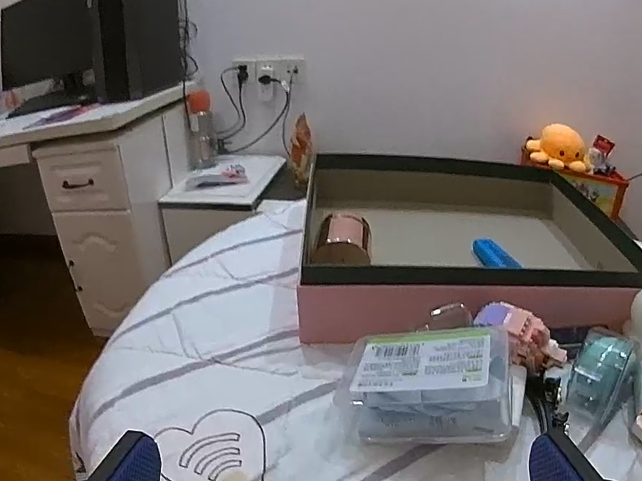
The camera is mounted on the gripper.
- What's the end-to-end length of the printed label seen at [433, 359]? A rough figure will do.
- approx. 7 centimeters
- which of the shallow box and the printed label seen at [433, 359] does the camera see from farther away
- the shallow box
